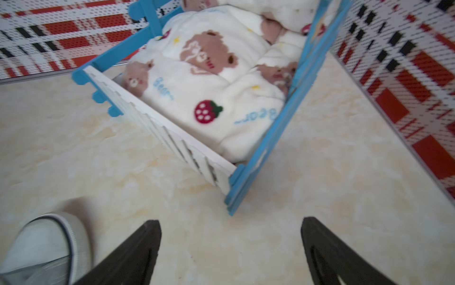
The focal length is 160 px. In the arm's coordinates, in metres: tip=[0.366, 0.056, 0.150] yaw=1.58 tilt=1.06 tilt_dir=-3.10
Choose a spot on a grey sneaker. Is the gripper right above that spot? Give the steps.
Grey sneaker: at (48, 256)
Where the gripper would land: (235, 244)
Error right in the image ≈ -0.212 m
Error up in the image ≈ -0.013 m
Image right, in the arm's axes = (cos(yaw), sin(yaw)) = (cos(1.58), sin(1.58)) = (-0.009, 1.000)
Image up, in the arm's axes = (-sin(yaw), cos(yaw)) = (-1.000, -0.009)
Move = error right × image right + error up × image up = -0.212 × (-0.009, 1.000) + (-0.013) × (-1.000, -0.009) = (0.015, -0.212) m
Goal = tip + move = (0.366, 0.056) + (0.015, -0.212) = (0.381, -0.156) m
Distance to move = √(0.015² + (-0.212)²) = 0.213 m
Lined up (within 0.02 m)? 0.213 ≥ 0.02, so no
